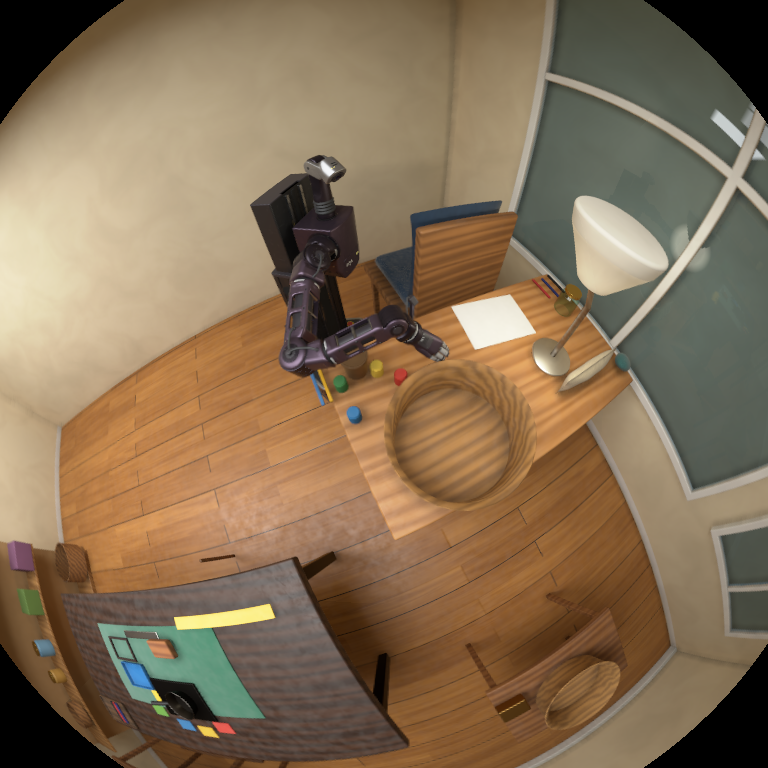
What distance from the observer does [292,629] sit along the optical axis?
0.571m

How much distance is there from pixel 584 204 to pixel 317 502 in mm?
1671

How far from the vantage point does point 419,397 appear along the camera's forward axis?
2.922ft

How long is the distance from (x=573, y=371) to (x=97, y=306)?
114.68 inches

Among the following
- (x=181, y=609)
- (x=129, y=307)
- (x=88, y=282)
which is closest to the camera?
(x=181, y=609)

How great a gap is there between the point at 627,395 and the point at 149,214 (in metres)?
3.008

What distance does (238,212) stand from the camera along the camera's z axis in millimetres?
1405

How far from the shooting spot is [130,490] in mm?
1425

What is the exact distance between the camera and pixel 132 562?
116.9 centimetres

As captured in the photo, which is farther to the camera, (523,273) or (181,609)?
(523,273)

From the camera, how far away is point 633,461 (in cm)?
118.0

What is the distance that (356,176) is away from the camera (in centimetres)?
155.1

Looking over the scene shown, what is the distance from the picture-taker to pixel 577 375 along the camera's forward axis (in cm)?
82.4

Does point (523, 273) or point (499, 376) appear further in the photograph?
point (523, 273)

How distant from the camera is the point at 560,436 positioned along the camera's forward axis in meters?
0.823

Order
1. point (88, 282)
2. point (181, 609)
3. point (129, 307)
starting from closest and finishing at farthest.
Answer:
point (181, 609), point (88, 282), point (129, 307)

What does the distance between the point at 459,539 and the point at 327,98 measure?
2.618m

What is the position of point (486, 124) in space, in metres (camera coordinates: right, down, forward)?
(0.637, -1.613, 1.117)

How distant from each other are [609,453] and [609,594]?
3.215 ft

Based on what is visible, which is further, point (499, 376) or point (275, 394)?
point (275, 394)

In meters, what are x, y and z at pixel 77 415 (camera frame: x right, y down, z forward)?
(-3.400, 0.349, 1.727)

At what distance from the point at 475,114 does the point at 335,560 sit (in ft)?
9.162

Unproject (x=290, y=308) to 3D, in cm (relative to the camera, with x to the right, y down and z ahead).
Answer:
(-25.4, -20.5, 71.0)
